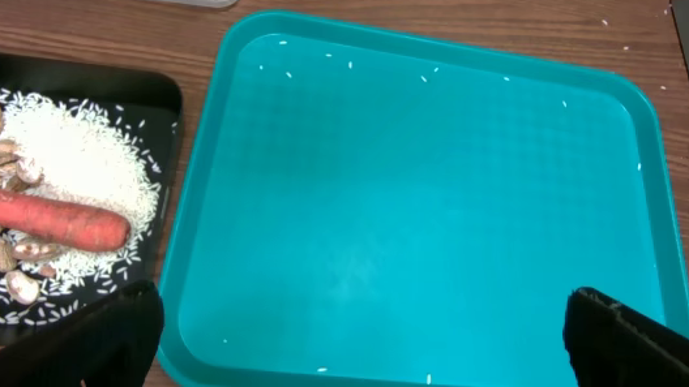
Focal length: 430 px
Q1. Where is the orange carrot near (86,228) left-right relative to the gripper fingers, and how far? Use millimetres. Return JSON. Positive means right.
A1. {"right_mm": -184}

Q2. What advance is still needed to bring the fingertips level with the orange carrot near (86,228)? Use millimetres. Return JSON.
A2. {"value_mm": 157}

